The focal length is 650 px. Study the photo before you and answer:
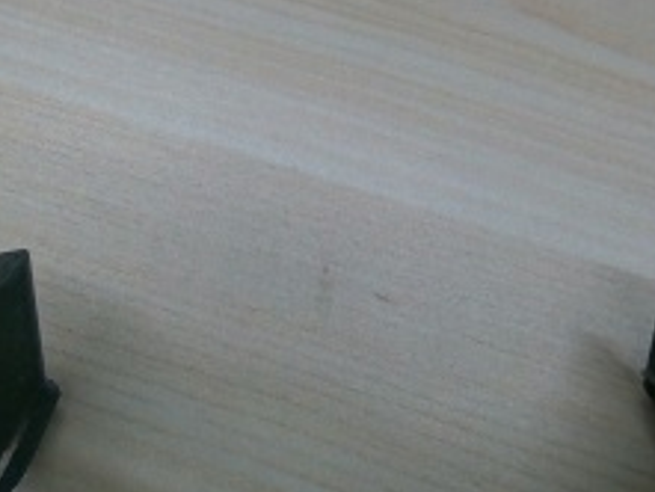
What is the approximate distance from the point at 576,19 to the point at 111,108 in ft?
0.317

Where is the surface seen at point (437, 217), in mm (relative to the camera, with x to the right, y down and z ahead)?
(19, -5, 114)

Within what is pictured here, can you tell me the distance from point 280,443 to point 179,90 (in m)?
0.069

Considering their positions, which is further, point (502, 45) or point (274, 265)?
point (502, 45)

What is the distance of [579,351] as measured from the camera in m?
0.105

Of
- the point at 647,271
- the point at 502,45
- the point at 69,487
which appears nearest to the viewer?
the point at 69,487

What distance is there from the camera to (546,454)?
3.85 inches

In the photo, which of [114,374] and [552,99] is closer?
[114,374]

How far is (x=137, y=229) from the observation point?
0.360 ft

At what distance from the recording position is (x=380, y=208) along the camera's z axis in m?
0.114

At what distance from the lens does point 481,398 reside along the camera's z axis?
10.1 centimetres

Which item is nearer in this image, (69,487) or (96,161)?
(69,487)

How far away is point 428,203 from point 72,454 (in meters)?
0.071

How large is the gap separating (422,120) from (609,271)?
42 mm

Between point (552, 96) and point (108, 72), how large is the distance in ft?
0.285

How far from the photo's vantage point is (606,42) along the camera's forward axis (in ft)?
0.438

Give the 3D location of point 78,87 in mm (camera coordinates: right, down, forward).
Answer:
(-49, -31, 122)

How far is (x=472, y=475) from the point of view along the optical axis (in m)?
0.096

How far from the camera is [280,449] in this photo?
0.096m

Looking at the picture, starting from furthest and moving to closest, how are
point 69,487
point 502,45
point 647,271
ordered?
point 502,45 → point 647,271 → point 69,487

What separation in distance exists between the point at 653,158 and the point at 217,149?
8.0 centimetres

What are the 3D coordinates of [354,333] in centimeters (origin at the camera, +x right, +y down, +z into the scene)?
(0.4, 1.4, 10.4)

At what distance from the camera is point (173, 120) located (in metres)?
0.120
